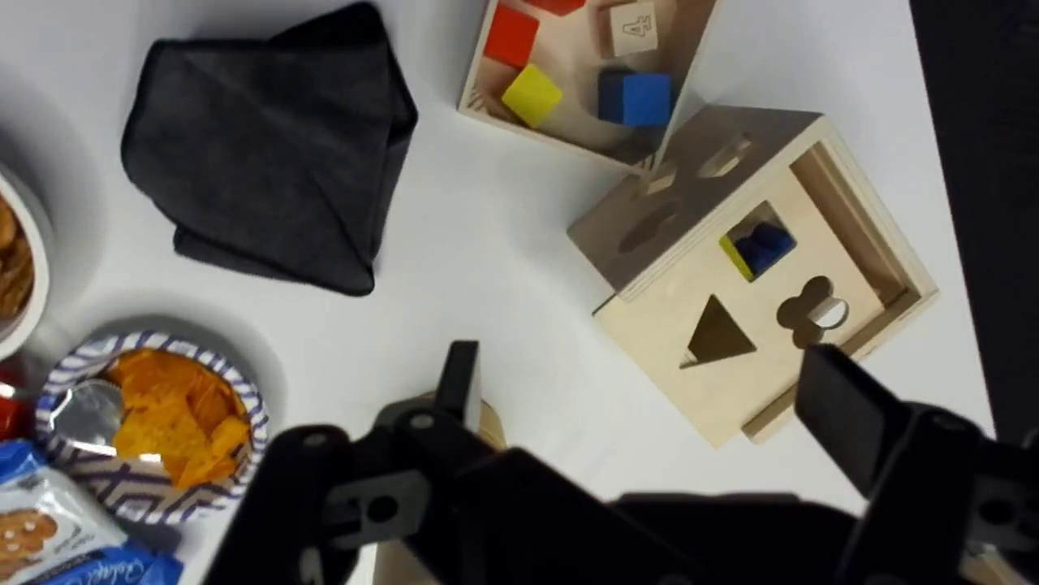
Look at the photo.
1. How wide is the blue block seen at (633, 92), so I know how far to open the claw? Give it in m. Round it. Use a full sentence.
Measured across, the blue block seen at (633, 92) comes to 0.03 meters.
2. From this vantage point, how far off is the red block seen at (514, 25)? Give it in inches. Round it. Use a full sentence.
Looking through the camera, the red block seen at (514, 25) is about 15 inches away.
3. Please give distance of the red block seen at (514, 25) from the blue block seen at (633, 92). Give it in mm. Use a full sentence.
A straight line from the red block seen at (514, 25) to the blue block seen at (633, 92) would be 85 millimeters long.
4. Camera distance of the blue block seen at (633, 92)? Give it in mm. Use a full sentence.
From the viewpoint of this photo, the blue block seen at (633, 92) is 370 millimeters away.
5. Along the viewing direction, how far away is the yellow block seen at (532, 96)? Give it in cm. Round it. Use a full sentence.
The camera sees the yellow block seen at (532, 96) at a depth of 39 centimeters.
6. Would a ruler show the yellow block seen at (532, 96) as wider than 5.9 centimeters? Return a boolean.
false
